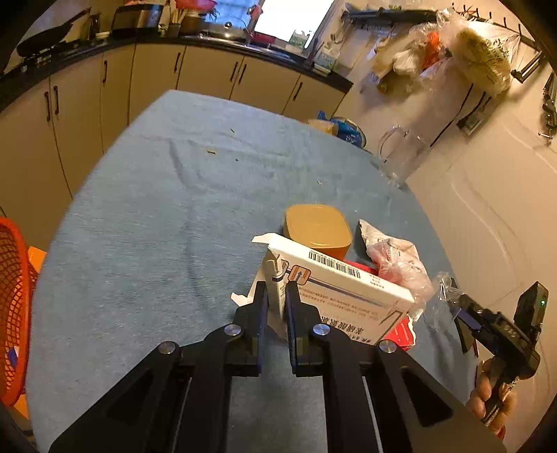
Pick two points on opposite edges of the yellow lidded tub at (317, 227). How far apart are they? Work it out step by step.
Actual size ≈ 7.3 cm
Edge pixels: (285, 212), (352, 240)
Size in pixels = √((352 − 285)² + (240 − 212)²) = 73 px
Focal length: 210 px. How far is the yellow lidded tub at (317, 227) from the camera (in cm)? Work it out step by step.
Distance = focal length × actual size ÷ size in pixels = 210 × 7.3 ÷ 73 = 21.0 cm
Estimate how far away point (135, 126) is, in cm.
24.9
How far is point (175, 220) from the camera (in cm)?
19.2
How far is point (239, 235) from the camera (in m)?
0.21
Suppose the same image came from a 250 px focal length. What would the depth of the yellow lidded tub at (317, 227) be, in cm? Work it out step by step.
Distance = focal length × actual size ÷ size in pixels = 250 × 7.3 ÷ 73 = 25.0 cm
